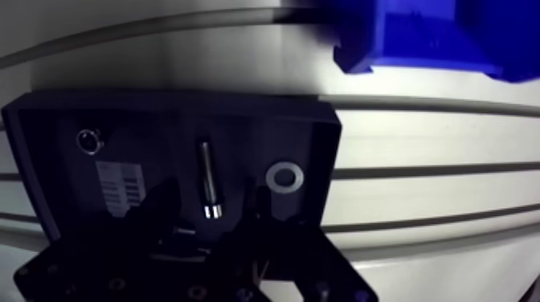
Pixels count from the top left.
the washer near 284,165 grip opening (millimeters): 23
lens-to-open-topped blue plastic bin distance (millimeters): 135
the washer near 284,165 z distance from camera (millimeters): 185
